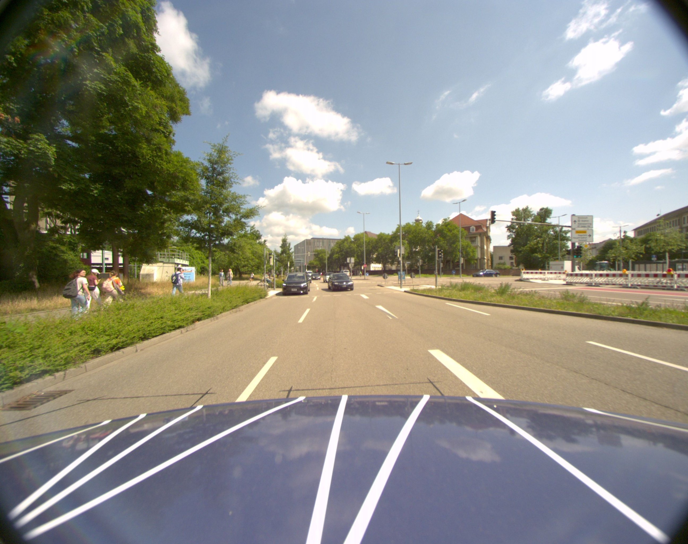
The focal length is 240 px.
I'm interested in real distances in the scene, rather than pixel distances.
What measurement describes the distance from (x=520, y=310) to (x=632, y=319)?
250 cm

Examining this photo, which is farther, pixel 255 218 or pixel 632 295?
pixel 632 295

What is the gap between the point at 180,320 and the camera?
273 inches

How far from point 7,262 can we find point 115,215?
35.5 feet

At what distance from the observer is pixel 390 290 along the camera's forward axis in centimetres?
1909

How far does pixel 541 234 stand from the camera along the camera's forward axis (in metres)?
76.7

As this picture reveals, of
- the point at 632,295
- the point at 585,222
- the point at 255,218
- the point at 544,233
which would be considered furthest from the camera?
the point at 544,233

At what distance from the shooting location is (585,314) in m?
7.74

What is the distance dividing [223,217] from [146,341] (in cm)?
647

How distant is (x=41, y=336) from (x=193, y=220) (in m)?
5.49

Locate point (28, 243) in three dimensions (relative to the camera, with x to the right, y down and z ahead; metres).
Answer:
(-17.27, -1.70, 13.16)

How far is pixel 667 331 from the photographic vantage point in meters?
5.38

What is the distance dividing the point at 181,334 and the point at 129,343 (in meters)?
1.61

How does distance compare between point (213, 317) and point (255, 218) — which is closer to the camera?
point (213, 317)

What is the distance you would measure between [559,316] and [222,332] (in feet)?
33.3

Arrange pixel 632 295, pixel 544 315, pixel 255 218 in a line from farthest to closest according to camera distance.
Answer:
pixel 632 295, pixel 255 218, pixel 544 315

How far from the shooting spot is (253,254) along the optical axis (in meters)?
44.4

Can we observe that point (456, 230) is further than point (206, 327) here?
Yes

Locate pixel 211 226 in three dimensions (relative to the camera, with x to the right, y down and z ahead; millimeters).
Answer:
(-5063, -1800, 9134)

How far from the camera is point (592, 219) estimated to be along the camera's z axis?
834 inches

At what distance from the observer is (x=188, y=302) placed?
818 cm

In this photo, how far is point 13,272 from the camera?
15.8 meters

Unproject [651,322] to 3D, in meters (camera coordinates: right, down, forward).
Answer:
(7.43, 1.16, 5.87)
